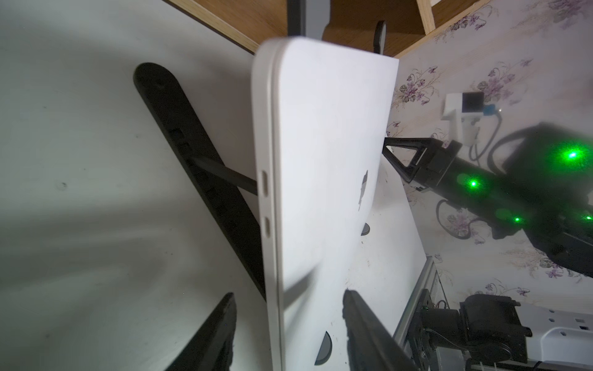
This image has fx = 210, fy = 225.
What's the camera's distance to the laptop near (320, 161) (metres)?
0.083 metres
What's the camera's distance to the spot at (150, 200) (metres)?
0.130 metres
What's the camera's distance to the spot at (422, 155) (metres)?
0.300 metres
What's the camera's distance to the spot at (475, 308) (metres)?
0.378 metres
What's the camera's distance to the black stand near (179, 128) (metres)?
0.152 metres
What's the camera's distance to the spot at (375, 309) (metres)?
0.311 metres
